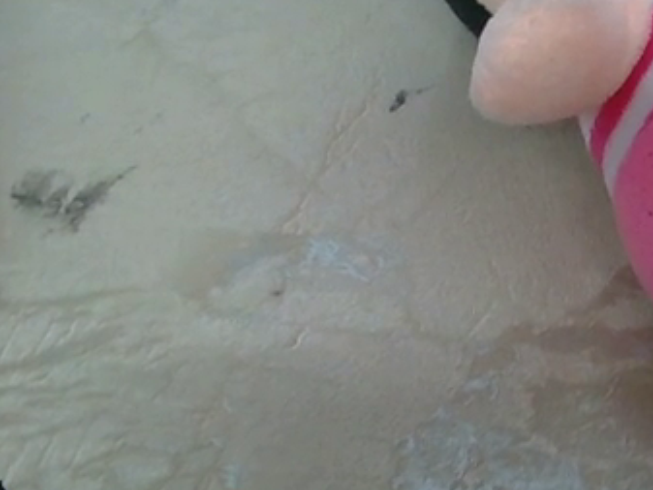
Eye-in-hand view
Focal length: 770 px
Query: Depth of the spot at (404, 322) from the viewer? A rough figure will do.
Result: 17 cm
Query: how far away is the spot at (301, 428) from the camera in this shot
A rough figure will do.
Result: 16 cm
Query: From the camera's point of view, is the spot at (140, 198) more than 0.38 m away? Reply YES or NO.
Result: NO
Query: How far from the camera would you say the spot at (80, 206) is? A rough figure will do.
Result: 22 cm
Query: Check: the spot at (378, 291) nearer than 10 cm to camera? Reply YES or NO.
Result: NO
